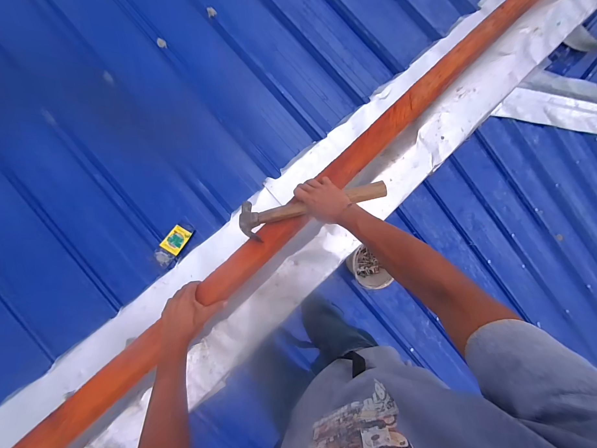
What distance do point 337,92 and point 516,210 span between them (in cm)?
146.8

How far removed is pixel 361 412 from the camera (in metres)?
0.315

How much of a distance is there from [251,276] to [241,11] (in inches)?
44.60

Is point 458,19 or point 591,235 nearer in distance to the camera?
point 458,19

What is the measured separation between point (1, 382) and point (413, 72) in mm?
2042

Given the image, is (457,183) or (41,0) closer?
(41,0)

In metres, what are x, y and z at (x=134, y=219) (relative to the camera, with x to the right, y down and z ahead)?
(-0.589, -0.017, 0.914)

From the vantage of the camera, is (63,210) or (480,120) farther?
(63,210)

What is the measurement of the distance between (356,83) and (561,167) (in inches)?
65.78

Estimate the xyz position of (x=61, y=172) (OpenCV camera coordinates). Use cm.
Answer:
(-87.1, -18.9, 93.2)

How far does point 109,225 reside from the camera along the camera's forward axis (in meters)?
0.898

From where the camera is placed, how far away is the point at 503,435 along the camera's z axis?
0.179 meters

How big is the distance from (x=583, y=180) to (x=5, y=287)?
3202 mm

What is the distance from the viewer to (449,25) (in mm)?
1132

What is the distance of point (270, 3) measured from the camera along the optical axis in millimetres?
1089

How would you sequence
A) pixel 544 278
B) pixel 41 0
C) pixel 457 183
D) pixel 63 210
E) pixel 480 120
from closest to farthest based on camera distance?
pixel 480 120
pixel 63 210
pixel 41 0
pixel 457 183
pixel 544 278

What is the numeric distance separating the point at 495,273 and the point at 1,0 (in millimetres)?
2790

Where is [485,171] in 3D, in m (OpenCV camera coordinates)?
(1.172, -0.328, 1.589)

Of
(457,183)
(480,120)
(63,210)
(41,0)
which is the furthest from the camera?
(457,183)

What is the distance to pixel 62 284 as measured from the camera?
3.050 ft

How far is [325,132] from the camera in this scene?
1.040 metres

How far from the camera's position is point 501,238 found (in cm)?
164.9

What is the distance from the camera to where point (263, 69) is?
3.456 ft
